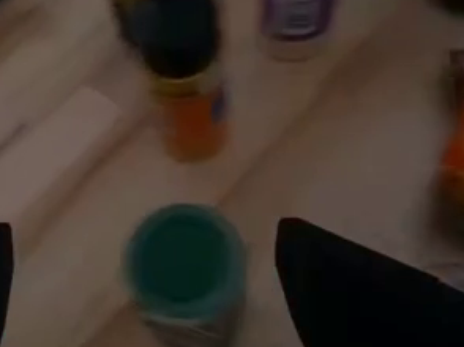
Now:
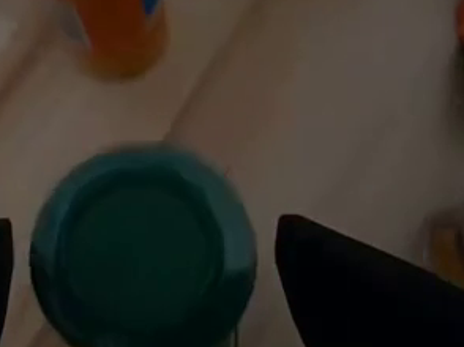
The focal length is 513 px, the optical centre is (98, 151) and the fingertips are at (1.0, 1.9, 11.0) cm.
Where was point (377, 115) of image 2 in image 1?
[368, 219]
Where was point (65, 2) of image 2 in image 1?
[160, 107]
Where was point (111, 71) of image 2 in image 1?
[184, 155]
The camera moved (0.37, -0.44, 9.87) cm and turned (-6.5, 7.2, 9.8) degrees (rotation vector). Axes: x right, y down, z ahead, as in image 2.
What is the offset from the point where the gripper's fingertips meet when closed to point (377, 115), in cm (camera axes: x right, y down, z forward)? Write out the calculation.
Same point in image 1: (368, 219)
Lens distortion: small
Corrected for the turn = (368, 219) rotated by (6.5, -7.2, -9.8) degrees = (292, 120)
Parallax in x = 292 - 377 = -85 px
Pixels from centre = 292 - 98 = 194 px
Depth = (focal length × move right - pixels from centre × move ahead) / parallax = (513 × 0.37 - 194 × 9.87) / (-85) = (189.81 - 1914.78) / (-85) = -1724.97 / (-85) = 20.3 cm
Right of the camera = (x - centre x) × depth / focal length = (377 - 98) × 20.3 / 513 = 11.0 cm
Down from the camera = (y - centre y) × depth / focal length = (115 - 151) × 20.3 / 513 = -1.4 cm
Offset = (right, down, depth) - fingertips = (11.0, -1.4, 20.3) - (1.0, 1.9, 11.0) = (10.0, -3.3, 9.3) cm
Between the fingers? no
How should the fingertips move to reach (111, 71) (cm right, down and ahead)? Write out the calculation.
Same point in image 1: (184, 155)
Lens distortion: small
Corrected for the turn = (184, 155) rotated by (6.5, -7.2, -9.8) degrees = (114, 88)
Parallax in y = 88 - 71 = 17 px
Pixels from centre = 88 - 151 = -63 px
Depth = (focal length × move down - pixels from centre × move ahead) / parallax = (513 × (-0.44) - (-63) × 9.87) / 17 = (-225.72 - (-621.81)) / 17 = 396.09 / 17 = 23.3 cm
Right of the camera = (x - centre x) × depth / focal length = (111 - 98) × 23.3 / 513 = 0.6 cm
Down from the camera = (y - centre y) × depth / focal length = (71 - 151) × 23.3 / 513 = -3.6 cm
Offset = (right, down, depth) - fingertips = (0.6, -3.6, 23.3) - (1.0, 1.9, 11.0) = (-0.4, -5.5, 12.3) cm
Between the fingers? no
